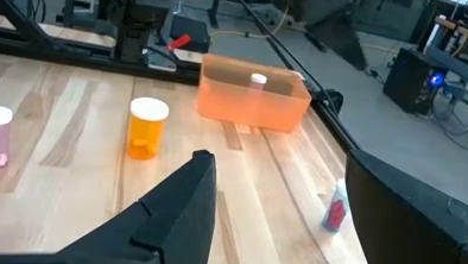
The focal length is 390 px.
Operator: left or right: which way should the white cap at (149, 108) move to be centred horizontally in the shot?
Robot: right
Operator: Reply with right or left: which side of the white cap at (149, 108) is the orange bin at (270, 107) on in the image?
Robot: right
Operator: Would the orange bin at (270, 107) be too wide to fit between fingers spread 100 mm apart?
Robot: yes
